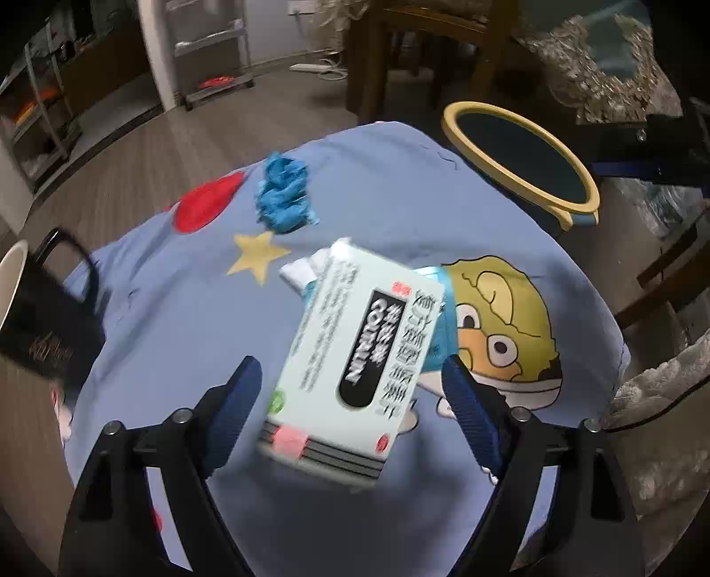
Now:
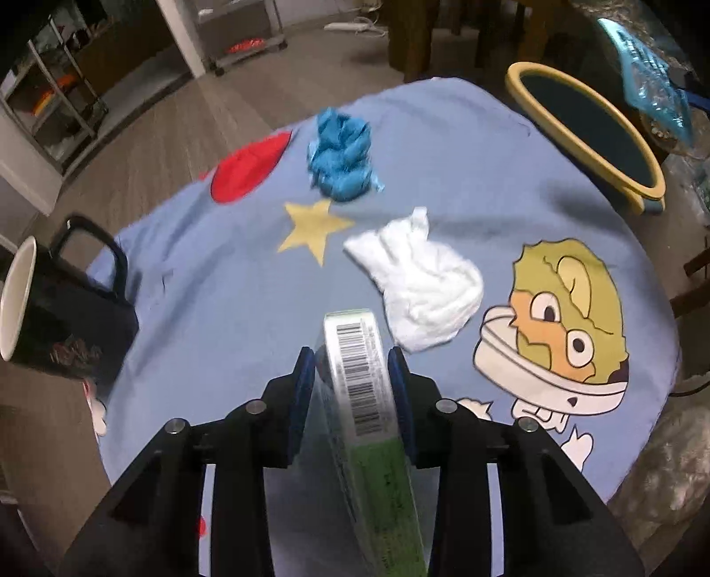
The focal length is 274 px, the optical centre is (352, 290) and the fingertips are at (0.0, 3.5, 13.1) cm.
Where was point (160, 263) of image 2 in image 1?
[127, 282]
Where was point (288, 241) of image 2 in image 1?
[236, 266]
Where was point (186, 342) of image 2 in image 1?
[146, 353]
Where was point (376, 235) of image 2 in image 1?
[307, 261]
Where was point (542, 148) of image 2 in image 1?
[468, 179]
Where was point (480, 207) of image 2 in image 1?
[401, 235]
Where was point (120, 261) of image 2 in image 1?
[94, 276]
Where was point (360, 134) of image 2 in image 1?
[298, 175]
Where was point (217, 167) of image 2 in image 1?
[180, 201]
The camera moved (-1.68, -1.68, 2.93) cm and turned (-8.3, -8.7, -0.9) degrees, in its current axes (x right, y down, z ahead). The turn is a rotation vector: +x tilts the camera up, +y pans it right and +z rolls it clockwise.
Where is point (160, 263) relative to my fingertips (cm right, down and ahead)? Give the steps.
Match in image 1: (127, 282)
Lens distortion: too large to triangulate
Depth by eye: about 17.5 cm
Right of the camera: about -15.0 cm
Down from the camera: about -2.1 cm
From the fingertips = (right, down, depth) - fingertips = (-15.0, -2.1, 17.5) - (0.0, 3.5, 13.1) = (-15.0, -5.6, 4.4) cm
Between the fingers? no
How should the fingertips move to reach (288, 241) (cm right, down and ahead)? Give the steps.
Match in image 1: (236, 266)
Lens distortion: small
Without the rotation = (236, 266) rotated by (8.3, 8.7, 0.9) degrees = (281, 226)
Shift in y = 226 - 241 = -15 px
Pixels from centre = 226 - 290 = -64 px
Depth = (focal length * move down - pixels from centre * move ahead) / shift = (274 * (-1.68) - (-64) * 2.93) / (-15) = (-460.32 - (-187.52)) / (-15) = -272.8 / (-15) = 18.2 cm
Right of the camera = (x - centre x) * depth / focal length = (288 - 352) * 18.2 / 274 = -4.3 cm
Down from the camera = (y - centre y) * depth / focal length = (241 - 290) * 18.2 / 274 = -3.3 cm
From the fingertips = (right, down, depth) - fingertips = (-4.3, -3.3, 18.2) - (0.0, 3.5, 13.1) = (-4.3, -6.8, 5.1) cm
Between the fingers? no
